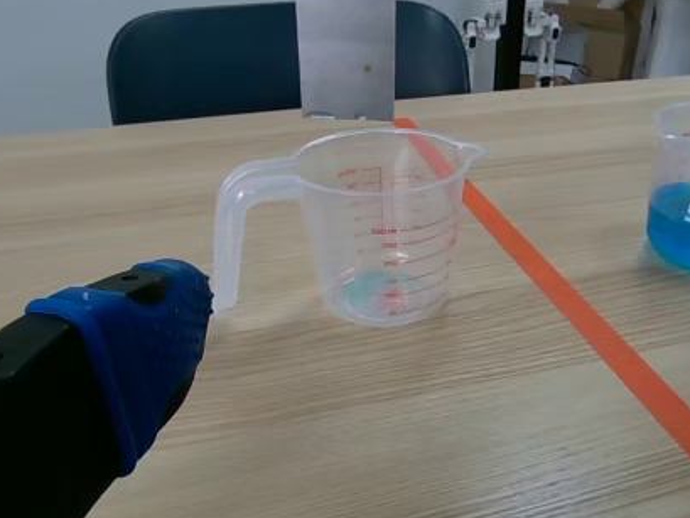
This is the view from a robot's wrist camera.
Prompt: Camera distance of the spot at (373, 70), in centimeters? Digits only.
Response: 31

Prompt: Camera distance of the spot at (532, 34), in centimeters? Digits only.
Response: 211

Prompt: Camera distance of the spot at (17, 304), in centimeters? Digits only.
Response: 40

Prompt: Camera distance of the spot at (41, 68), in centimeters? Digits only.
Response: 185

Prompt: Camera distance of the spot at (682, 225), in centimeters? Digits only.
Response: 38

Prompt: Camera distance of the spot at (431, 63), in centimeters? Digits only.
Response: 87

